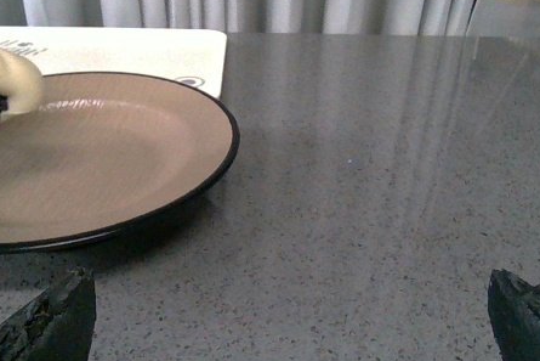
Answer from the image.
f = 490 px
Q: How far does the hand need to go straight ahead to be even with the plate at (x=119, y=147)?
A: The along-axis distance from the fingertips to the plate at (x=119, y=147) works out to 234 mm.
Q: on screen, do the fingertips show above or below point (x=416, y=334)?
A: The fingertips appear above point (x=416, y=334) in the image.
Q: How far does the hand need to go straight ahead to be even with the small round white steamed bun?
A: The along-axis distance from the fingertips to the small round white steamed bun works out to 195 mm.
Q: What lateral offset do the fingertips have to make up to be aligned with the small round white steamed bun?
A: Laterally, the small round white steamed bun lies away from the gripper tips by 145 mm to the left.
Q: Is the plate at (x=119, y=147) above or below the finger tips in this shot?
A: The plate at (x=119, y=147) appears above the finger tips in the shot.
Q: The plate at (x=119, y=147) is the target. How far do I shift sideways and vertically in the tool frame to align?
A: To center the plate at (x=119, y=147) on the tool axis, the gripper moves 98 mm to the left and 87 mm down.
